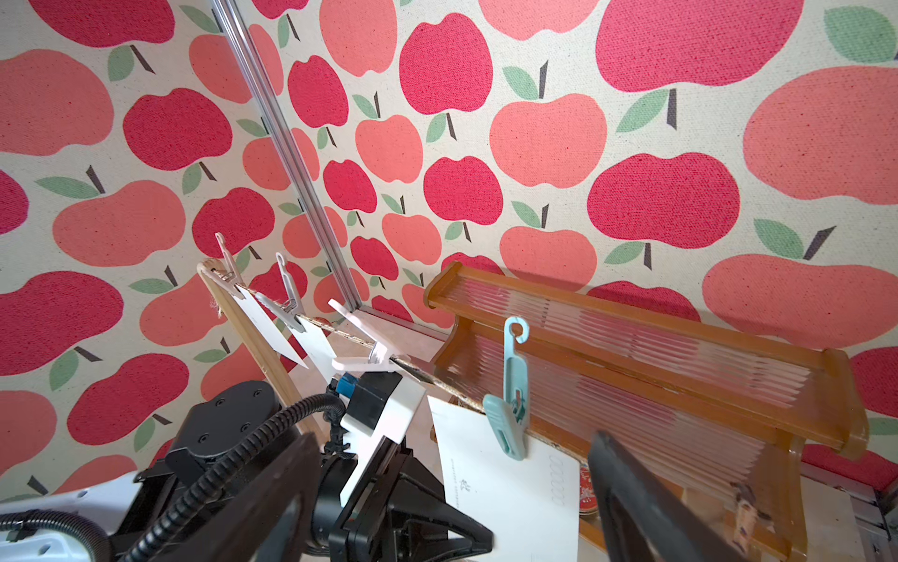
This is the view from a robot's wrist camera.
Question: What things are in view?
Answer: There are clothespins, white papers hanging from a rope, a shelf rack, a robot arm with a black gripper, and fruit-patterned walls.

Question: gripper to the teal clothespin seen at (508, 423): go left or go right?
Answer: Right

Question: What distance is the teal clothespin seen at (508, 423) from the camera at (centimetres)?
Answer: Approx. 17.4 cm

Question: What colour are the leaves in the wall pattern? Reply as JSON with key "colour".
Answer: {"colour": "green"}

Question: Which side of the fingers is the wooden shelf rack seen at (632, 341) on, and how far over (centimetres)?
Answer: 22.9 cm to the right

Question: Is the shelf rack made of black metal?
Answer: No, the shelf rack has a brown wooden frame.

